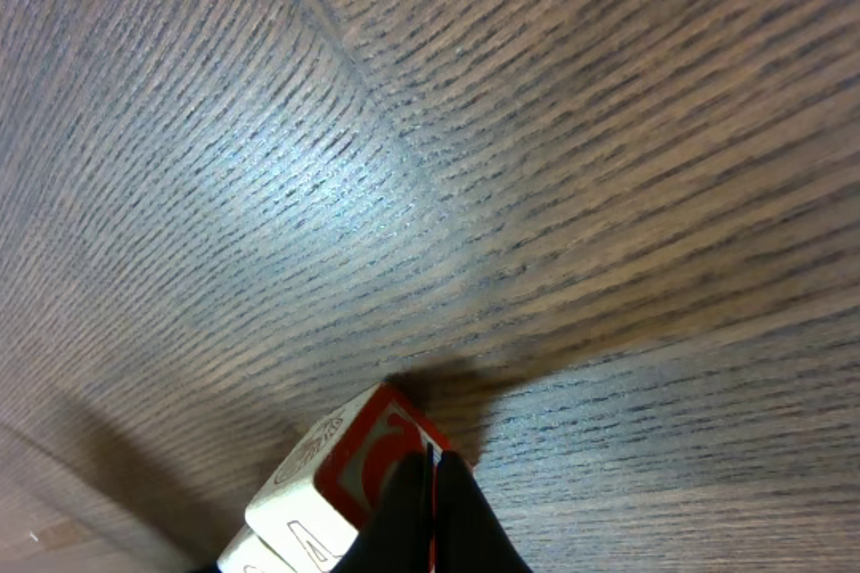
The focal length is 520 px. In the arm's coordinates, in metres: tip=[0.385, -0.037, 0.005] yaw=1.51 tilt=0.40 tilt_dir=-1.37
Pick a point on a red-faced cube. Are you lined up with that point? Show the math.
Red-faced cube: pixel (308, 510)
Going straight down, the gripper lands at: (461, 416)
Offset right in the image ≈ -0.018 m
Offset up in the image ≈ -0.003 m
Image right, in the arm's axes = (cos(yaw), sin(yaw)) = (cos(1.51), sin(1.51)) = (0.061, 0.998)
Image up, in the arm's axes = (-sin(yaw), cos(yaw)) = (-0.998, 0.061)
Move = offset right × image right + offset up × image up = -0.018 × (0.061, 0.998) + (-0.003) × (-0.998, 0.061) = (0.002, -0.018) m
Target = tip + move = (0.385, -0.037) + (0.002, -0.018) = (0.387, -0.055) m
Distance to move = √(0.002² + (-0.018)²) = 0.018 m
Lined up (within 0.02 m)? 0.018 < 0.02, so yes
